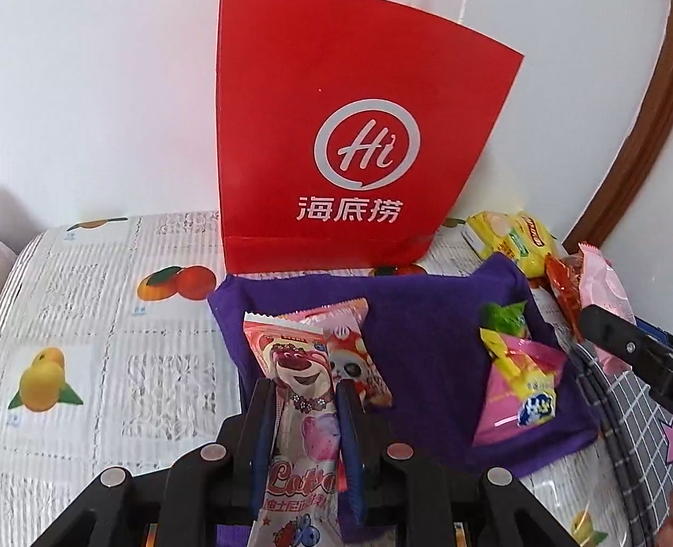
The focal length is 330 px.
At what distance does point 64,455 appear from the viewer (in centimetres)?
16.2

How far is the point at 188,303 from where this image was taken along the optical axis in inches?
11.50

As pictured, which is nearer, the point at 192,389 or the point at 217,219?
the point at 192,389

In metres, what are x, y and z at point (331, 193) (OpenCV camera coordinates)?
(-0.004, -0.068, 0.273)

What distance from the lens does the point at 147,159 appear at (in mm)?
318

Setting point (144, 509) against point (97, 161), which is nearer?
point (144, 509)

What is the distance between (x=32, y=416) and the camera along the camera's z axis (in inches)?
6.70

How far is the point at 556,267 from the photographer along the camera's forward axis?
398 mm

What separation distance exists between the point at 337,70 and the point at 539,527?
24.0cm

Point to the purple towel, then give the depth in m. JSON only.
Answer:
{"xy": [423, 340], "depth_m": 0.310}

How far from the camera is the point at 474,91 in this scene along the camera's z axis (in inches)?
8.57

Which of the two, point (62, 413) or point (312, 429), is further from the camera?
point (62, 413)

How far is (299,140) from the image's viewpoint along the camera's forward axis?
0.228 m

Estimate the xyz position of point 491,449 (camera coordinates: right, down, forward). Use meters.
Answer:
(0.143, 0.151, 0.242)

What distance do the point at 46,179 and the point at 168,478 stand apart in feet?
1.380

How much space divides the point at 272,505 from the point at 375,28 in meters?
0.247

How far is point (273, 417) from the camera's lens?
9.3 cm

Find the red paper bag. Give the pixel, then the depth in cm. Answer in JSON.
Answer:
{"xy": [342, 146], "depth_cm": 24.0}

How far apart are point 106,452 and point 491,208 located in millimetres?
593

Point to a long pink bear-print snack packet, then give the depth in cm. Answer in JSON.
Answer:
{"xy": [297, 448], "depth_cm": 9.0}
